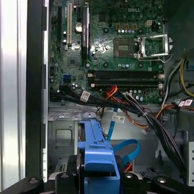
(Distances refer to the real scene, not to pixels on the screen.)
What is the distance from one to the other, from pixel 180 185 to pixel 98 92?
0.29m

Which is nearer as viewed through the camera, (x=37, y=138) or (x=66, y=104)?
(x=37, y=138)

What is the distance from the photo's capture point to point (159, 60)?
0.39 m

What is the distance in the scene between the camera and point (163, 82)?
38.6 cm

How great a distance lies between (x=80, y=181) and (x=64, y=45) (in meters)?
0.32

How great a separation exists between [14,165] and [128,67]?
1.083ft

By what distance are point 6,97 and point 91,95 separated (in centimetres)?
20.3

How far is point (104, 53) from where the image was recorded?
1.284 ft

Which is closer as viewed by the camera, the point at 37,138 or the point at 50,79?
the point at 37,138

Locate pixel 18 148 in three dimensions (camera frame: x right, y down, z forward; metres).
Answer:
(-0.174, 0.114, 0.391)

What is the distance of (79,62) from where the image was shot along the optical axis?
386 mm

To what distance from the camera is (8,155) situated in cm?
38.8

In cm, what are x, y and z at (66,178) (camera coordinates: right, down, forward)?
(-1.8, 4.8, 10.7)

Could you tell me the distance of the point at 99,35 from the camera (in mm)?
391

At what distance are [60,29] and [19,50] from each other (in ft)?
0.34

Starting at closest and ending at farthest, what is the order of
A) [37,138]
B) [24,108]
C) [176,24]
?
1. [37,138]
2. [176,24]
3. [24,108]

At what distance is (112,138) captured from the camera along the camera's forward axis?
0.41 metres

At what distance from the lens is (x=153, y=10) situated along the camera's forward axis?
0.40m

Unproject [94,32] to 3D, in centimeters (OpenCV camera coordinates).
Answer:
(-0.6, -13.9, 39.1)

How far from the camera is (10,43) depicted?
0.39m

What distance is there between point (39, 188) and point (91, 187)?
0.100ft

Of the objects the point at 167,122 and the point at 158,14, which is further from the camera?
the point at 158,14

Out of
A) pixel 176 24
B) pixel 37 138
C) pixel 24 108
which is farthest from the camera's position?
pixel 24 108
